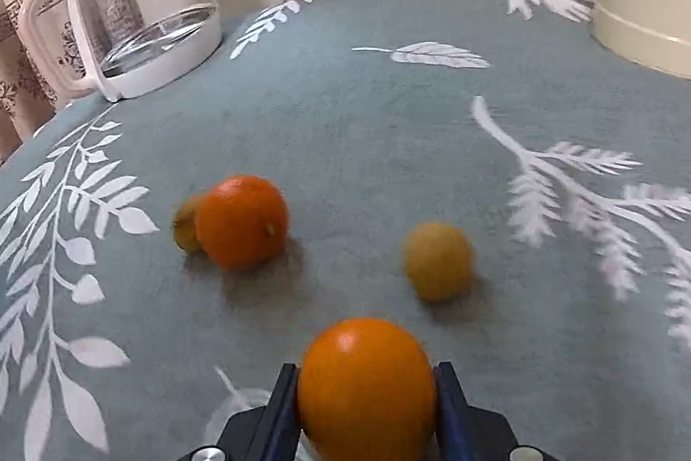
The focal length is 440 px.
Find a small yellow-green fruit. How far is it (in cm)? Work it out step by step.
Location: (185, 223)
Edge pixels: (186, 199), (186, 254)
Span in pixels = 254 − 199 = 55 px
Physical span ≈ 2.5 cm
Distance = focal length × physical span ÷ span in pixels = 440 × 2.5 ÷ 55 = 20.0 cm
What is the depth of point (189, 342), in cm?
16.6
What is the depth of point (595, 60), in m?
0.26
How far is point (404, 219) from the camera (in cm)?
18.5
